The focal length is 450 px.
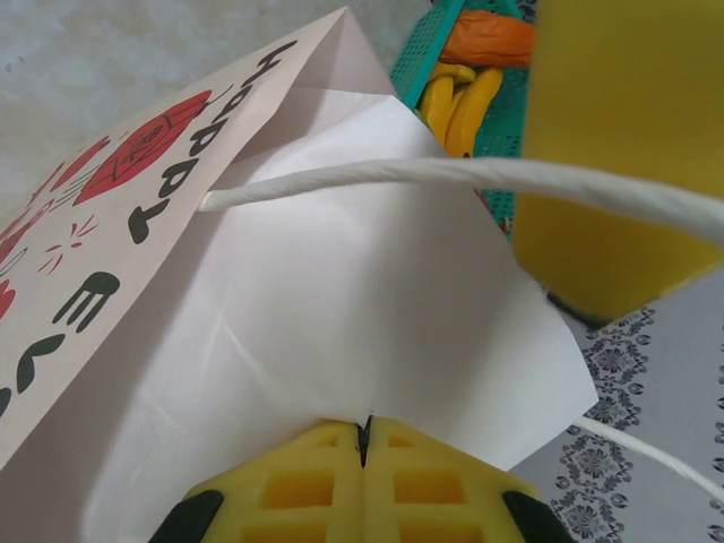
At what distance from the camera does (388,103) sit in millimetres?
107

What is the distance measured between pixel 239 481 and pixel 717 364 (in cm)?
55.9

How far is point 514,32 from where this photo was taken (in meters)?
0.52

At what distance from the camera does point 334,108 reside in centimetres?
11.1

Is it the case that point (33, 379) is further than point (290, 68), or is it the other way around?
point (290, 68)

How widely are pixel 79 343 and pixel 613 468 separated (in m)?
0.54

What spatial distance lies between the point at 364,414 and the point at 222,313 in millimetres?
38

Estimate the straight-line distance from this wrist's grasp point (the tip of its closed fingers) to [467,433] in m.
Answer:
0.03

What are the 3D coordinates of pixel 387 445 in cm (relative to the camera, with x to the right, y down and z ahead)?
(0.4, 3.0, 7.9)

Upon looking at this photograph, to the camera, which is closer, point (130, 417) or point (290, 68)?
point (130, 417)

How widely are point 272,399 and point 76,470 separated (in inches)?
1.47

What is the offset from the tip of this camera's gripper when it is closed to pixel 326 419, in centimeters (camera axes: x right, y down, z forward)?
(-0.8, -0.5, 0.2)

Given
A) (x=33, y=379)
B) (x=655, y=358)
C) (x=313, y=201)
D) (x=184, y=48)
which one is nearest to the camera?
(x=33, y=379)

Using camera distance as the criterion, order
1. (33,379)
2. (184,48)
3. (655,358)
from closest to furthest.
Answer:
1. (33,379)
2. (184,48)
3. (655,358)

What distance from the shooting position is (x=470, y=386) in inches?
4.14

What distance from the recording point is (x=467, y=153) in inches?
20.88

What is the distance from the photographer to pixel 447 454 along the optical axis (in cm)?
7.4

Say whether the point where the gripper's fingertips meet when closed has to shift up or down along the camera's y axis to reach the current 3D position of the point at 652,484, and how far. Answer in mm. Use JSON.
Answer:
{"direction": "down", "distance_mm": 173}

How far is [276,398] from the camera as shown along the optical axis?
0.09 metres

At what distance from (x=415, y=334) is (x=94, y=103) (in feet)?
1.03

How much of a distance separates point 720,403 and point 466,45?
472 millimetres

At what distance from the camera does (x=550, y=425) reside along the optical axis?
10.9 cm

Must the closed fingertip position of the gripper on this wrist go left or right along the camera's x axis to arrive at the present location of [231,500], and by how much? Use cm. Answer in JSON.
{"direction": "left", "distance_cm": 1.9}

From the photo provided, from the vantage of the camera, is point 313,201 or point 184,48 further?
point 184,48

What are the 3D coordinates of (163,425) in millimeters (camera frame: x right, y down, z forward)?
(-39, 30, 88)

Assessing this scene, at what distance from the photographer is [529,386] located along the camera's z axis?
0.11m

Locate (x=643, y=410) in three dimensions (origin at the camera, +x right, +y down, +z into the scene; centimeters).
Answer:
(30.5, 14.5, 47.8)
